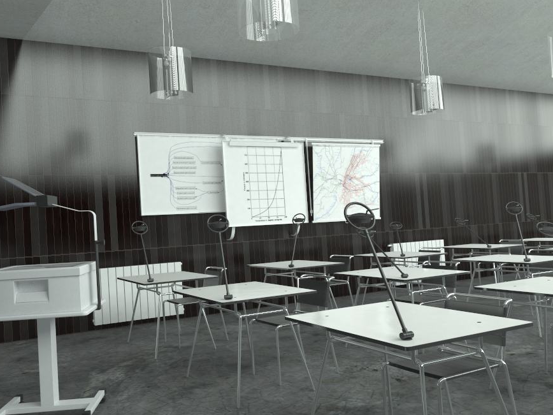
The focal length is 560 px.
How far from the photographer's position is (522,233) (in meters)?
10.1

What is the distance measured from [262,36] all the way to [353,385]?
2367 mm

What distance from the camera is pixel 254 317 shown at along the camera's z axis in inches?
265

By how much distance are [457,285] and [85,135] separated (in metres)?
5.75

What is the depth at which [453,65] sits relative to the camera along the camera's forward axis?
8836mm

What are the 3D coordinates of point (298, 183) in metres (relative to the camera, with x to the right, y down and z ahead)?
(0.29, -0.31, 7.52)

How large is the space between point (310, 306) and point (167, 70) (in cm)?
382

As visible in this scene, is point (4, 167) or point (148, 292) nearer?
point (4, 167)

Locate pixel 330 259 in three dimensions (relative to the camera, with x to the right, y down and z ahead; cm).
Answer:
(63, 60, 660)

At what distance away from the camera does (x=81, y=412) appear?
3.55m

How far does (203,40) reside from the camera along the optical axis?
6.86 metres

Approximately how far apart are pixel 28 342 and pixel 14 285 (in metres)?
3.04

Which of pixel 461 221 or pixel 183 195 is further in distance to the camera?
pixel 461 221

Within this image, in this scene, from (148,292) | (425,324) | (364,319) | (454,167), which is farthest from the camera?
(454,167)

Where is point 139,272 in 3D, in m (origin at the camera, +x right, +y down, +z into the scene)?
(-1.59, 0.75, 6.54)

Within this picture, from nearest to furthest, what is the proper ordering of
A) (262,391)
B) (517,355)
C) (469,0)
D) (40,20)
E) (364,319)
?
(364,319) → (262,391) → (517,355) → (40,20) → (469,0)

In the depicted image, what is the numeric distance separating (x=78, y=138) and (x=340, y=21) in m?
3.49

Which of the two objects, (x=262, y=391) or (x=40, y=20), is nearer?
(x=262, y=391)

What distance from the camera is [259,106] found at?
758cm

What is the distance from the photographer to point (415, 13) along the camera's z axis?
7236 mm

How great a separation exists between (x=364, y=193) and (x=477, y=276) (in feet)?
9.01

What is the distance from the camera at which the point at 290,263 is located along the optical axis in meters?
6.21

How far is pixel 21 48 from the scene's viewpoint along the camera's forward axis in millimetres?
6145
